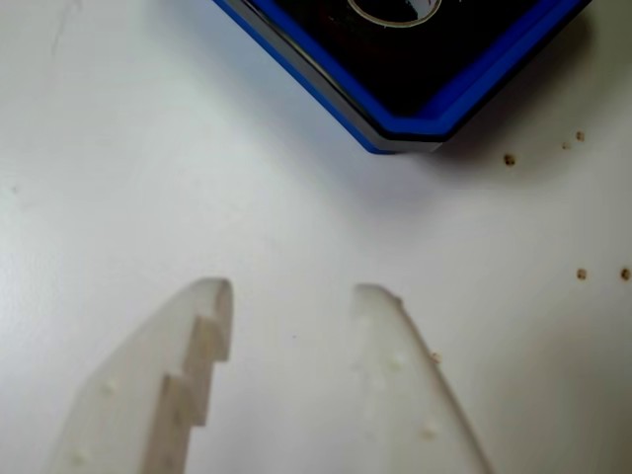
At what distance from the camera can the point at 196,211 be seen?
0.17 metres

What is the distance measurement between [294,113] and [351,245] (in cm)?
10.8

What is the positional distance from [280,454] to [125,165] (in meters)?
0.22

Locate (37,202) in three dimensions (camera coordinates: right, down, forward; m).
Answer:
(-0.193, -0.024, 0.170)

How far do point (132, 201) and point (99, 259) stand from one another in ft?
0.15

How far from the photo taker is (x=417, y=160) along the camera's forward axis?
0.18m

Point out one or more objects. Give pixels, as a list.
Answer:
- blue box (415, 122)

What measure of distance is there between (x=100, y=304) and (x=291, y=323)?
12.8 cm

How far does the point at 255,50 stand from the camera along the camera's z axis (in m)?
0.19

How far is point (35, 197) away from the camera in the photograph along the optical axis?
170mm

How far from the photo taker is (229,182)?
17.5 centimetres

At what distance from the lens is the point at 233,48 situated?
191 mm

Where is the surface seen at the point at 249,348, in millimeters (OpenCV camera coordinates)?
(-39, 73, 159)

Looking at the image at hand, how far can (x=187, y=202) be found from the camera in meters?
0.17

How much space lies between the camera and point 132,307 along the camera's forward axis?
0.16 meters
